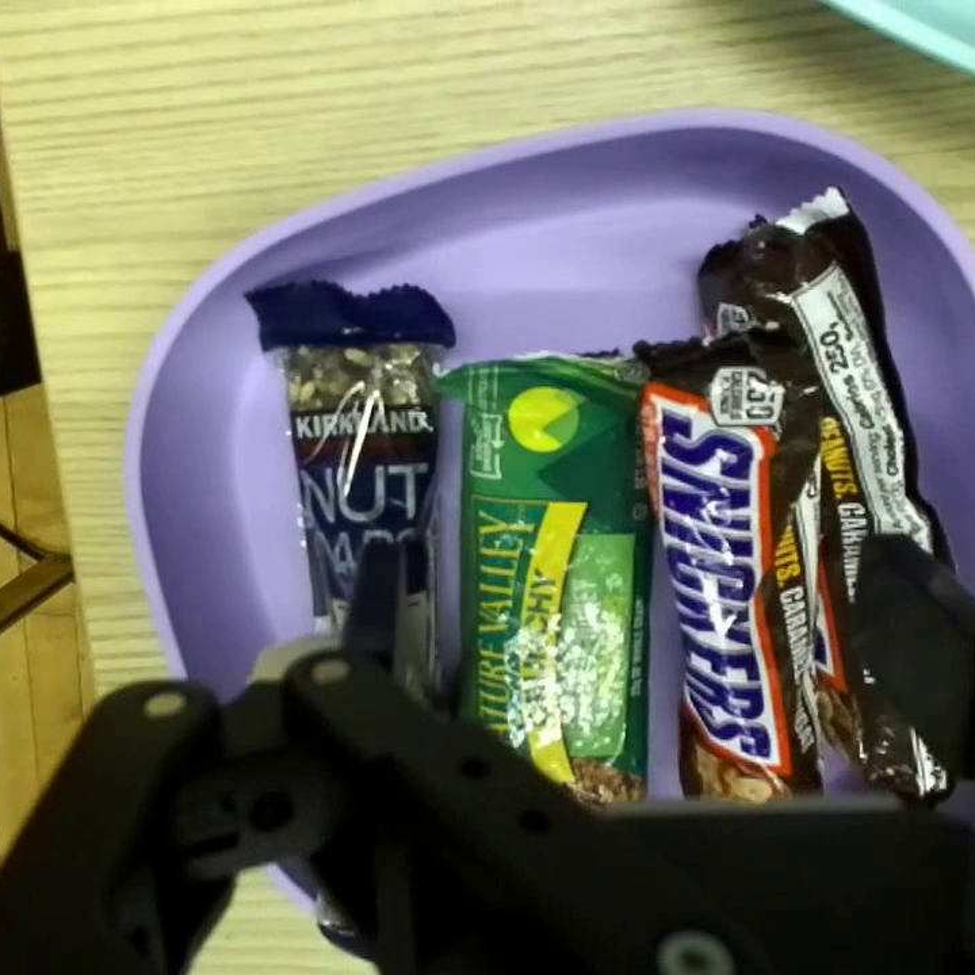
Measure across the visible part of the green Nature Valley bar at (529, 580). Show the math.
Real span: about 4.0 cm
Opposite edges: (460, 584), (649, 575)
Span in pixels = sqrt((649 - 460)^2 + (584 - 575)^2) = 189 px
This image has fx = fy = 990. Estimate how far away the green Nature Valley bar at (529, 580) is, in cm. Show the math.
Distance from the camera = focal length * real span / span in pixels = 990 * 4.0 / 189 = 21.0 cm
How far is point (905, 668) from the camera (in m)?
0.15
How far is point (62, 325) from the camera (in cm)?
23.3
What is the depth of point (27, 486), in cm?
106.5
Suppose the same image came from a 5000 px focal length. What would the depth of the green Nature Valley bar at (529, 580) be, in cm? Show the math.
Distance from the camera = focal length * real span / span in pixels = 5000 * 4.0 / 189 = 105.8 cm
